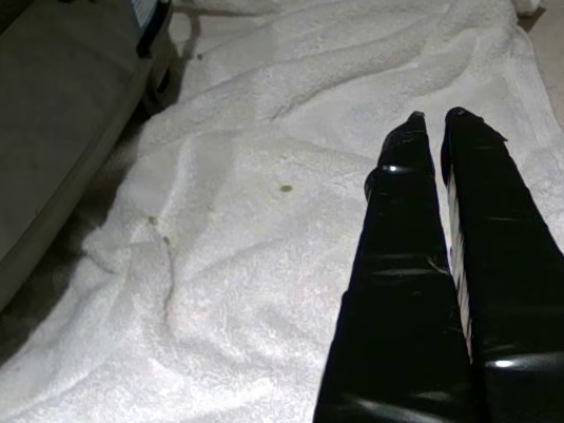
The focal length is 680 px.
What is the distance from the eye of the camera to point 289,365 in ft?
1.142

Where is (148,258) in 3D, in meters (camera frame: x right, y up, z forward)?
(-0.073, -0.026, 0.396)

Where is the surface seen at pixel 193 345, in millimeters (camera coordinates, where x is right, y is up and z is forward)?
(-43, -68, 362)

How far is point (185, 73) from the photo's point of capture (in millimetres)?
511

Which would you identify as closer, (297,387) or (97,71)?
(297,387)

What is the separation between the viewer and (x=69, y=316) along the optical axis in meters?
0.383

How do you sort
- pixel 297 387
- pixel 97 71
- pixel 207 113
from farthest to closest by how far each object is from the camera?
pixel 207 113 → pixel 97 71 → pixel 297 387

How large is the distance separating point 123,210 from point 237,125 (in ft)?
0.308

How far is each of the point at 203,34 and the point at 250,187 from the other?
0.581 ft

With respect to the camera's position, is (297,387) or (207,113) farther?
(207,113)

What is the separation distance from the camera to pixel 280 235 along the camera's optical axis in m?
0.402

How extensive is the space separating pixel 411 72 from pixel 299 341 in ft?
0.761

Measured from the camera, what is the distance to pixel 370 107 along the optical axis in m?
0.469

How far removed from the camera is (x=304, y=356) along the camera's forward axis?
0.350 meters

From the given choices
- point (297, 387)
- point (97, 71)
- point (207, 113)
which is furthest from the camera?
point (207, 113)

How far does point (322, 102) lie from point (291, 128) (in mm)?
31

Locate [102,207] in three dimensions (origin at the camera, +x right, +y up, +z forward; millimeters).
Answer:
(-107, 3, 437)

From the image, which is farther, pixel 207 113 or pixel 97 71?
pixel 207 113

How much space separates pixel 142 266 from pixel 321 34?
0.232 metres

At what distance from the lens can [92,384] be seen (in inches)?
14.00

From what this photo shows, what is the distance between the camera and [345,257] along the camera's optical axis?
1.258 feet

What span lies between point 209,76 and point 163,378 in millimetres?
238

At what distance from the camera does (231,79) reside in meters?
0.496
